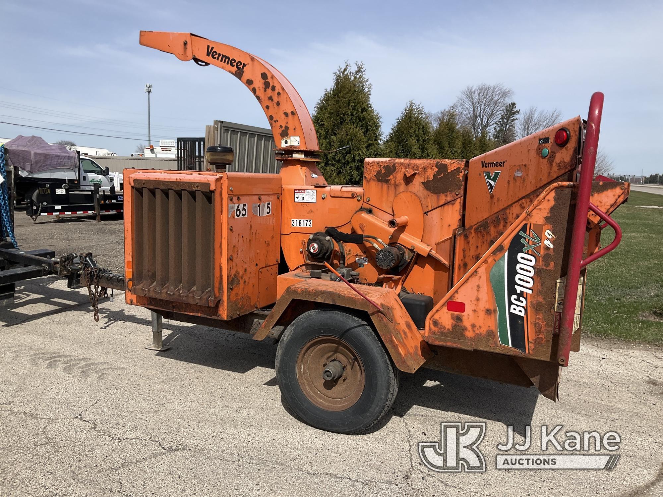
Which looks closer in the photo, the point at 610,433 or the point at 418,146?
the point at 610,433

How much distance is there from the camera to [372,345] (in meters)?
3.63

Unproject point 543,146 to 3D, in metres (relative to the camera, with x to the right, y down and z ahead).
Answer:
(1.46, -0.70, 3.45)

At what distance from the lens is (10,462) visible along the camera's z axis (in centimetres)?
337

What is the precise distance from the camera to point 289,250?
4891mm

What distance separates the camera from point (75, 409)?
4.16 m

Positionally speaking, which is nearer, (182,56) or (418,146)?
(182,56)

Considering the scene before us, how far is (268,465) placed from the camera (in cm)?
341

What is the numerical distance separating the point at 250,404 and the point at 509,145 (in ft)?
9.71

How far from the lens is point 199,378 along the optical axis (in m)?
4.88

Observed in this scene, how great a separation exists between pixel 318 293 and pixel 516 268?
4.70 feet

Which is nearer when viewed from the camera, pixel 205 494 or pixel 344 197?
pixel 205 494

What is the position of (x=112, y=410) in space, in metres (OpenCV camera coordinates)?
(-1.81, 1.34, 4.14)

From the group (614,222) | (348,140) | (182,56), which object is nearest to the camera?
(614,222)

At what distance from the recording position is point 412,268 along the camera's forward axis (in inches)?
168

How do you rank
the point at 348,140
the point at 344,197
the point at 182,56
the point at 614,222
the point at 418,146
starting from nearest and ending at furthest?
the point at 614,222 → the point at 344,197 → the point at 182,56 → the point at 348,140 → the point at 418,146

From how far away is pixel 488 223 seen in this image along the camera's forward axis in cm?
386

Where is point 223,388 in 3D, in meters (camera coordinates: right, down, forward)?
(-1.00, 1.30, 4.64)

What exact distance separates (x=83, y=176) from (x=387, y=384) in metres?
21.7

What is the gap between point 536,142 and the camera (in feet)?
11.5

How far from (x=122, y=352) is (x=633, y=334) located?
616cm

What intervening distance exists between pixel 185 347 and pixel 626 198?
4.58 m

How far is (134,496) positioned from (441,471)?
197 cm
